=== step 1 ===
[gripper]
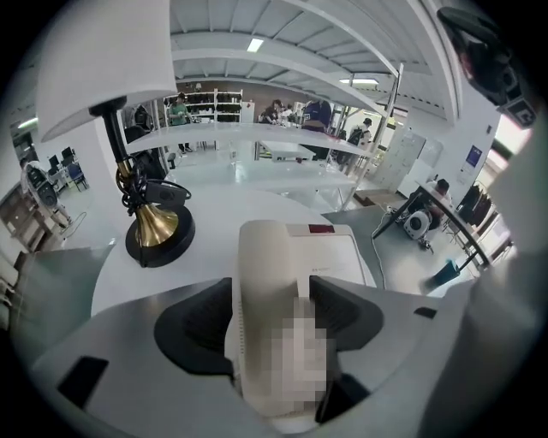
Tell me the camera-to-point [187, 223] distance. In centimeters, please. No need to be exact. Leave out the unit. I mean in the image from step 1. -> 20
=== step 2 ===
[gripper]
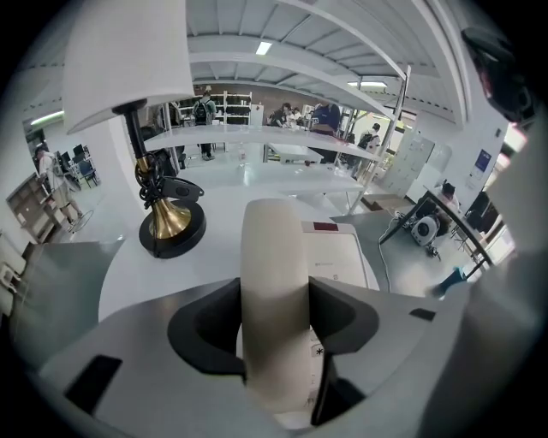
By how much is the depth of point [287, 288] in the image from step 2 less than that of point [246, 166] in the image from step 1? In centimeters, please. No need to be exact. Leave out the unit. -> 114
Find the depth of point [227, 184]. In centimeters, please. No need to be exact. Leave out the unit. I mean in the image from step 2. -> 98
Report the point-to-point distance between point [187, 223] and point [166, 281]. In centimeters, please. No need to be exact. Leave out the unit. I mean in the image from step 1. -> 10
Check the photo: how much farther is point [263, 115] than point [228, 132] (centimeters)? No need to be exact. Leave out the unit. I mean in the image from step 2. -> 378
